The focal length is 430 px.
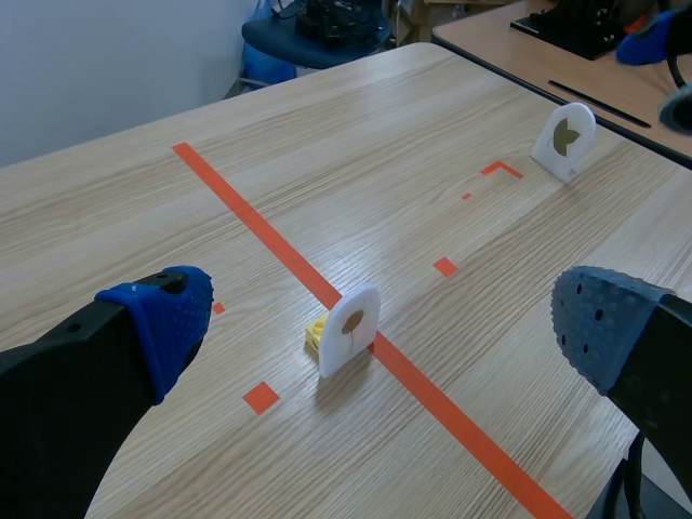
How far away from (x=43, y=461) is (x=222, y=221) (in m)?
0.38

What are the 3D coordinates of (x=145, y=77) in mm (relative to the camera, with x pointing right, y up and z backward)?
(-613, 572, -1264)

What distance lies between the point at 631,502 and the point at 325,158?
1.423ft

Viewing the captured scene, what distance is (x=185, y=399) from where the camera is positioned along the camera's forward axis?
1.008 ft

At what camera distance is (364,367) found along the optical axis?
34.0 centimetres

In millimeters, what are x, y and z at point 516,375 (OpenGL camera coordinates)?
(137, -89, -348)

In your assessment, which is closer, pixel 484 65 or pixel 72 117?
pixel 484 65

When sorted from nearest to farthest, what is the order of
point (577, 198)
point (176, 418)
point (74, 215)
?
point (176, 418)
point (74, 215)
point (577, 198)

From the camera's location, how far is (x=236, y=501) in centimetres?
26.8

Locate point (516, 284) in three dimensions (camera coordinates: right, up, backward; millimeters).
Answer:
(163, -17, -415)

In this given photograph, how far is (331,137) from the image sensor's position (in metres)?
0.55

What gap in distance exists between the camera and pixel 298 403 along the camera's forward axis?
314 millimetres

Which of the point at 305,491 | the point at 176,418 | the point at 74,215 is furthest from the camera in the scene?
the point at 74,215

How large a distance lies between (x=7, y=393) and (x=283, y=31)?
5.499 feet

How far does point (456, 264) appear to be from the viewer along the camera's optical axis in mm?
424

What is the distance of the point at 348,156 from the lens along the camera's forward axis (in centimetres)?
52.4

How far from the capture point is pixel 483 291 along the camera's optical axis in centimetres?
40.5

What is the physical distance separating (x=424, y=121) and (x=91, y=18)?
964 mm

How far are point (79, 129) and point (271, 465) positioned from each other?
1.19m

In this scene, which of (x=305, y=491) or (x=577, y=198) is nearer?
(x=305, y=491)

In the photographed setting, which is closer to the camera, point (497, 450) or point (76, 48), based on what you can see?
point (497, 450)

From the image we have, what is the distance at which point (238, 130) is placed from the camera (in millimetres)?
536

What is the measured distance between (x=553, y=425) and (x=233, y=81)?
1.72 meters
